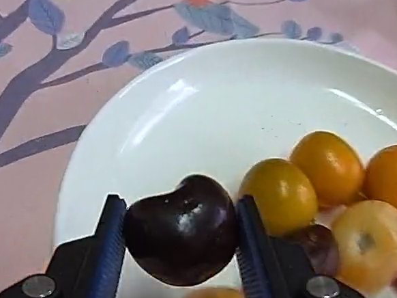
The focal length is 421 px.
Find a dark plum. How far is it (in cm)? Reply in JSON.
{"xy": [180, 231], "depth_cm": 10.5}
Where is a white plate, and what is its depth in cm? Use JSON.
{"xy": [224, 92], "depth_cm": 24.7}
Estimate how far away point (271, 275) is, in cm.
8.2
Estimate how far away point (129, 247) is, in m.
0.11
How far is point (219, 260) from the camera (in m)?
0.11
